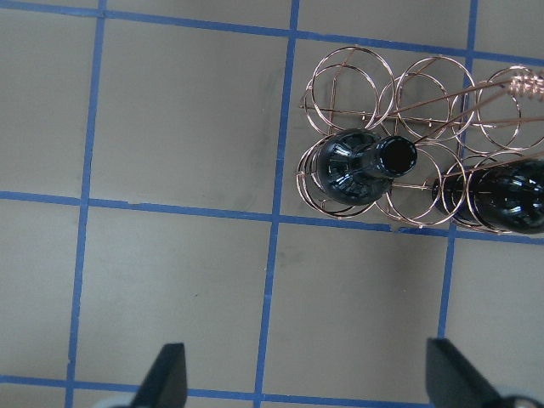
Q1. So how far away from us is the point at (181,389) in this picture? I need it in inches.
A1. Maybe 5.4 in.

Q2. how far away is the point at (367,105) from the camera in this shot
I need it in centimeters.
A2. I'd estimate 52.0 cm.

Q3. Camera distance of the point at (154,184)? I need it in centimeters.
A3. 51.0 cm or so.

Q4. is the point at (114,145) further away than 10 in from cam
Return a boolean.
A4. true

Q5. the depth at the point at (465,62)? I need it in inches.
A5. Maybe 20.6 in.

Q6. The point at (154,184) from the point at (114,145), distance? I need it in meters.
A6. roughly 0.071 m

